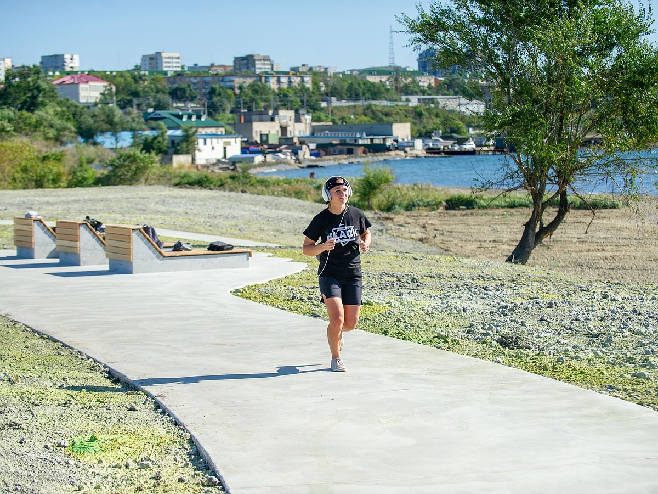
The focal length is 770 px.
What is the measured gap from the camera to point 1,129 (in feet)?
173

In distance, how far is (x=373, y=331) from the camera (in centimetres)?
891

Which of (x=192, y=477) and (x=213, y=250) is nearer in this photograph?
(x=192, y=477)

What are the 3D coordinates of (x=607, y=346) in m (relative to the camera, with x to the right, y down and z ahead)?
(2.88, 1.02, 8.00)

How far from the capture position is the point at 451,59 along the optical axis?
747 inches

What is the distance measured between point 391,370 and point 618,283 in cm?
879

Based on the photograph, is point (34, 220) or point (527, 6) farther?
point (527, 6)

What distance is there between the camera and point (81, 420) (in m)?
5.40

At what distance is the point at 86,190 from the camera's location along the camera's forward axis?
38.2 metres

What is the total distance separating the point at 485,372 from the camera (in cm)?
679

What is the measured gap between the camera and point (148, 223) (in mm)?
22516

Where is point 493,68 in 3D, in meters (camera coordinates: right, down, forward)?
(3.95, -4.28, 18.64)

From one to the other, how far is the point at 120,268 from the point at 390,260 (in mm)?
5980

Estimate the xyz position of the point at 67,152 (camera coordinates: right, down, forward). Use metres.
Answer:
(-19.20, -6.91, 56.91)

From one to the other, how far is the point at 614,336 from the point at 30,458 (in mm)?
6225

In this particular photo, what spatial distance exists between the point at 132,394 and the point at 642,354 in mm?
4821

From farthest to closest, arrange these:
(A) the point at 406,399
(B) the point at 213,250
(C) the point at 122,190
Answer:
(C) the point at 122,190 > (B) the point at 213,250 > (A) the point at 406,399

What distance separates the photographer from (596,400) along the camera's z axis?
19.3ft

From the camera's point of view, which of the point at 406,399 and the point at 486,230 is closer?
the point at 406,399

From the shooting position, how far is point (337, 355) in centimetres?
678

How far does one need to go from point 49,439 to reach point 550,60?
1497 centimetres

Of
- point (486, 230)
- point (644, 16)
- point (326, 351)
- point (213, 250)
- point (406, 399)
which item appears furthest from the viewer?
point (486, 230)

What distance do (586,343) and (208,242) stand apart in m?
11.8
